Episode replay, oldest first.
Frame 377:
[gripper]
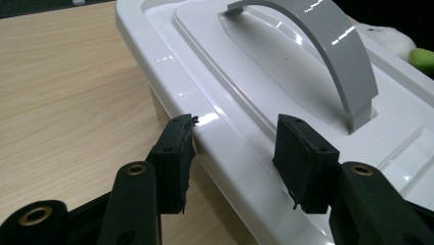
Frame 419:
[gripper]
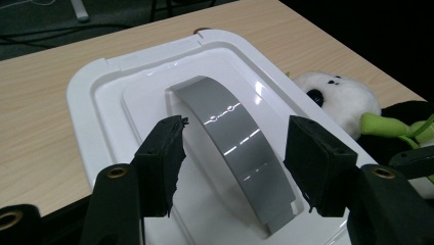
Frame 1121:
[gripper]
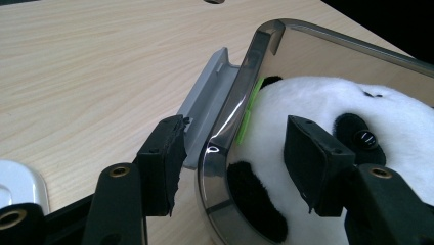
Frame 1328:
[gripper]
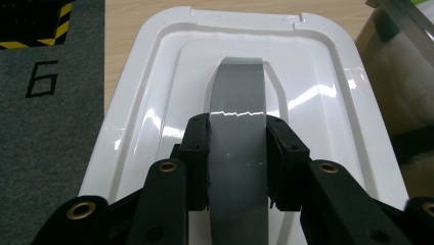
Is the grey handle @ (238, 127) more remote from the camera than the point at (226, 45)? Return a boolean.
false
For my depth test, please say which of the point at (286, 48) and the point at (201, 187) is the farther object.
point at (286, 48)
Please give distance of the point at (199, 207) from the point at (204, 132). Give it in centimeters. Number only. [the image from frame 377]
13.5
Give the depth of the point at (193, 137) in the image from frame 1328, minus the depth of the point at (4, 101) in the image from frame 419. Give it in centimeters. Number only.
-22.9
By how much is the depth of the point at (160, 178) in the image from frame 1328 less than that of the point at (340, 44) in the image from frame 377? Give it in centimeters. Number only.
3.6
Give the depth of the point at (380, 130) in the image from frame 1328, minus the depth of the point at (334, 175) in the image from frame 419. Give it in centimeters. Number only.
9.1
